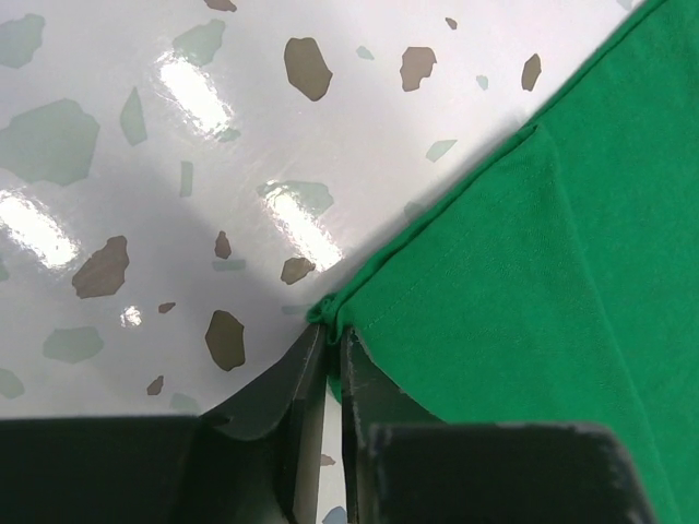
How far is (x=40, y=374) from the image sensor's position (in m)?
0.123

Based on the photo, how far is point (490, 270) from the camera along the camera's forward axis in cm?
17.0

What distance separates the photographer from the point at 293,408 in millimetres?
83

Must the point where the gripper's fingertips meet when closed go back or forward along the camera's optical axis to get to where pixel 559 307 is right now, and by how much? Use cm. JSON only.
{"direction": "forward", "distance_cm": 3.9}

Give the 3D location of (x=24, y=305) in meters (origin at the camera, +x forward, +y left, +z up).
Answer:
(0.119, 0.094, -0.011)

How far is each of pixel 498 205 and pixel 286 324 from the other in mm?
91

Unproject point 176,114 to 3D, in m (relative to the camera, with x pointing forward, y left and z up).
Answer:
(0.123, 0.052, 0.044)

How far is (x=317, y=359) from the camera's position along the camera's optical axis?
4.74 inches

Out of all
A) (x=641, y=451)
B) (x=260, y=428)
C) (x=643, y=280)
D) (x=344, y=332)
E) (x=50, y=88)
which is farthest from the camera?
(x=641, y=451)

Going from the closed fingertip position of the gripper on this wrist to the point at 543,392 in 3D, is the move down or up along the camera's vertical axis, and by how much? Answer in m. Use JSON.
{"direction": "down", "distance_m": 0.034}

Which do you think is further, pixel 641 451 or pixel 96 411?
pixel 641 451

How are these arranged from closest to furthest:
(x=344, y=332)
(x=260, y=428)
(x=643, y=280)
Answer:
(x=260, y=428) → (x=344, y=332) → (x=643, y=280)

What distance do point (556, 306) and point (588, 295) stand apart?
19 mm

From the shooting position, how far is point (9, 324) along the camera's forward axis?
11.8cm

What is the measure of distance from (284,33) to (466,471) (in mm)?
134

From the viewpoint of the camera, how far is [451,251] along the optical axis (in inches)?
6.34

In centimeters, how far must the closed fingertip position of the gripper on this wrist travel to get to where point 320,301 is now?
1.3

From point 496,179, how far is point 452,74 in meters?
0.041

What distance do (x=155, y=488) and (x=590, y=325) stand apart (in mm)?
205

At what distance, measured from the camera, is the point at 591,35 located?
170mm

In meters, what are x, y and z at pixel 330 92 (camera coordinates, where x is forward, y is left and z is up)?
(0.138, 0.009, 0.056)

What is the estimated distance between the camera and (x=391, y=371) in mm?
164

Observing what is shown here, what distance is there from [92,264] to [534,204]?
15.8 centimetres

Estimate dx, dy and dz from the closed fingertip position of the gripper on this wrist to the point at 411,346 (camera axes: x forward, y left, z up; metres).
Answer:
(0.017, -0.029, -0.007)

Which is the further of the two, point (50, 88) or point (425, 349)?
point (425, 349)

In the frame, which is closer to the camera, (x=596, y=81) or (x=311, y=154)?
(x=311, y=154)

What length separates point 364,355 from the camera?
0.113 metres
